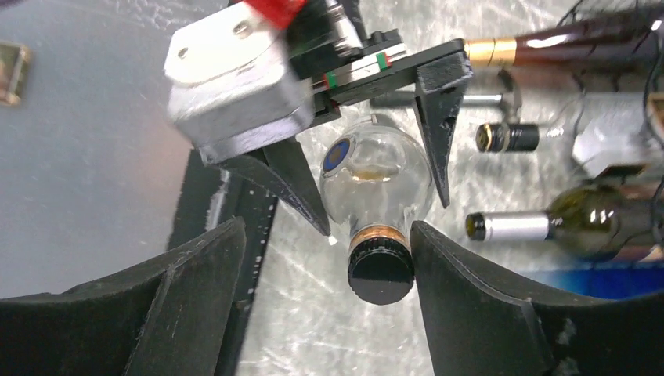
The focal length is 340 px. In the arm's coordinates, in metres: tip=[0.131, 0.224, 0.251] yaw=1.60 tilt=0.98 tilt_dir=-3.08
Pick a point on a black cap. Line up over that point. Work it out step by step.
Black cap: at (381, 269)
Spot straight below the gripper: (346, 224)
Offset right in the picture ≈ 0.025 m
Offset up in the picture ≈ -0.017 m
Picture right, in the arm's axes = (cos(yaw), sin(yaw)) = (cos(1.60), sin(1.60)) = (-0.029, 1.000)
Picture up, in the arm's axes = (-sin(yaw), cos(yaw)) = (-1.000, -0.029)
Move = offset right × picture right + offset up × picture up = 0.025 × (-0.029, 1.000) + (-0.017) × (-1.000, -0.029) = (0.016, 0.025) m
New position = tip + move = (0.131, 0.224) + (0.016, 0.025) = (0.147, 0.249) m
Length of the move = √(0.016² + 0.025²) = 0.030 m
Lined up already (within 0.02 m)? 0.030 ≥ 0.02, so no
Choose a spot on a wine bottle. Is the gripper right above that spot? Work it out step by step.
Wine bottle: at (596, 219)
Spot straight below the gripper: (346, 224)
Offset right in the picture ≈ 0.230 m
Offset up in the picture ≈ 0.004 m
Picture right, in the arm's axes = (cos(yaw), sin(yaw)) = (cos(1.60), sin(1.60)) = (-0.029, 1.000)
Picture up, in the arm's axes = (-sin(yaw), cos(yaw)) = (-1.000, -0.029)
Move = offset right × picture right + offset up × picture up = 0.230 × (-0.029, 1.000) + 0.004 × (-1.000, -0.029) = (-0.011, 0.230) m
New position = tip + move = (0.131, 0.224) + (-0.011, 0.230) = (0.120, 0.454) m
Length of the move = √((-0.011)² + 0.230²) = 0.230 m
Lined up (within 0.02 m)? 0.230 ≥ 0.02, so no
